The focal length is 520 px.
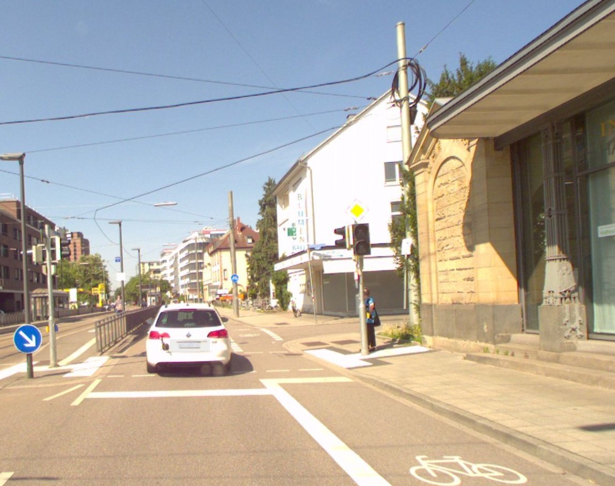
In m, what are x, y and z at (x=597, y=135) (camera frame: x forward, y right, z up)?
(9.69, 4.21, 1.55)

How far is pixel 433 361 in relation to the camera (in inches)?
430

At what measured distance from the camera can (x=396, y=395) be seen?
831 centimetres

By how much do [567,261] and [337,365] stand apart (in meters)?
4.38

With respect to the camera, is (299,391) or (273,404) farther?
(299,391)

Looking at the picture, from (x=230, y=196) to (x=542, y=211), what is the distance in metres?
30.8

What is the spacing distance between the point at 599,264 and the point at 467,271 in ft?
8.15

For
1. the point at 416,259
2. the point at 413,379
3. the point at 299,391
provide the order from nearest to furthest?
the point at 299,391
the point at 413,379
the point at 416,259

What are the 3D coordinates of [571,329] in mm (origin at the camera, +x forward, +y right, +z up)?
(10062, 4166, -1490)

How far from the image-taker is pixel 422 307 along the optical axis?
1376 cm

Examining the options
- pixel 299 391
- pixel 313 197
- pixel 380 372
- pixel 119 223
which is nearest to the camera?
pixel 299 391

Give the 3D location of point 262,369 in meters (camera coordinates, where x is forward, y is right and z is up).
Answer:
(10.98, -1.01, -2.64)

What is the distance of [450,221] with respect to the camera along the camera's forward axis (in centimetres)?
1260

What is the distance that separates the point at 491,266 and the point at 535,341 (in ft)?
6.83

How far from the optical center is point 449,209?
12.6 meters

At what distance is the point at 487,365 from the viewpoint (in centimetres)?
991

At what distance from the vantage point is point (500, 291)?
38.2ft

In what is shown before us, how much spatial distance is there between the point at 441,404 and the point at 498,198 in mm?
5784

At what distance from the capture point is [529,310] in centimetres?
1003

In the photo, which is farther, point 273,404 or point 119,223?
point 119,223

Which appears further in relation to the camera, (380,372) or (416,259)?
(416,259)

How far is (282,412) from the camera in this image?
22.5 feet

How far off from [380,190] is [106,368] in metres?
27.3
